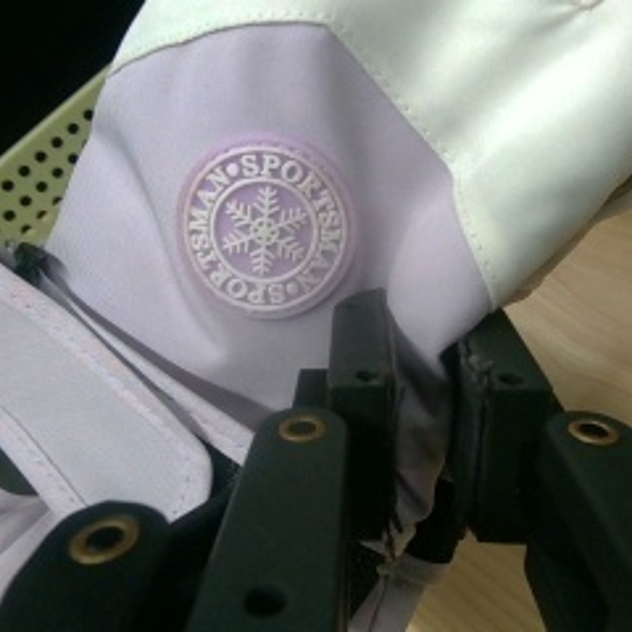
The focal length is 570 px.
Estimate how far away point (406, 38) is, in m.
0.084
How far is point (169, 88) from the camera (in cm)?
9.0
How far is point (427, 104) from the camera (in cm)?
8.5
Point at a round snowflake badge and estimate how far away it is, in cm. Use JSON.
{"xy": [267, 230], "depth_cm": 9.0}
